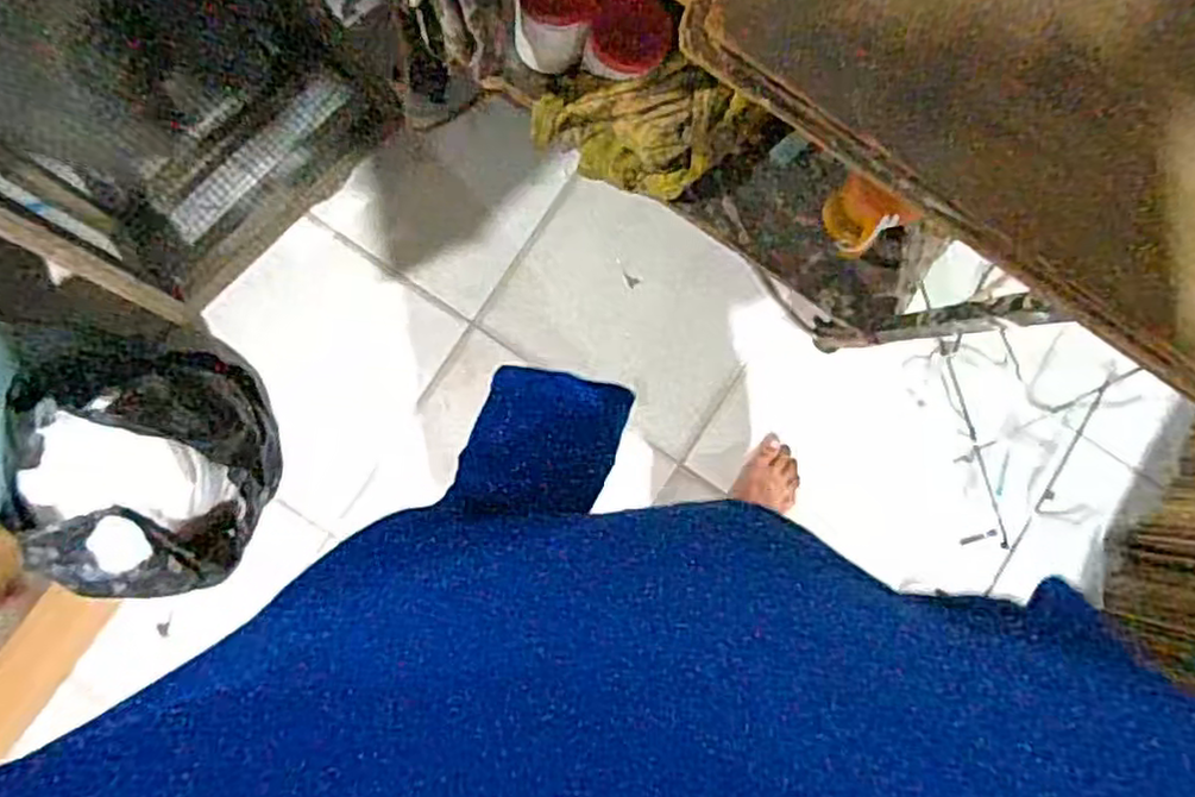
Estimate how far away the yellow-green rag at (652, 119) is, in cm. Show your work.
Endpoints: (530, 128), (772, 128)
Actual size ≈ 32.1 cm
Apparent size = 772 - 530 = 242 px
Focal length ≈ 810 px
Depth = focal length · actual size / apparent size = 810 · 32.1 / 242 = 107.4 cm
